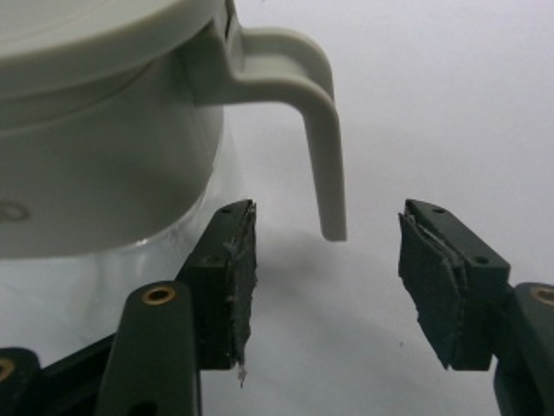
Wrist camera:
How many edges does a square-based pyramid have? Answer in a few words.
Eight edges

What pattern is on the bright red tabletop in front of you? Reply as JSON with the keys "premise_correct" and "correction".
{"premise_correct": false, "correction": "The surface is plain and whitish, not bright red."}

what depth is the pale lidded jug seen at x=68, y=148 at
I need it in inches. Leave out the unit.
2.6

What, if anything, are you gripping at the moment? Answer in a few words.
Nothing; your jaws are open

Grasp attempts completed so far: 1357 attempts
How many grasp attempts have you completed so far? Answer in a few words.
1357 attempts

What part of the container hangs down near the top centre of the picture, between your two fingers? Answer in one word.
Handle

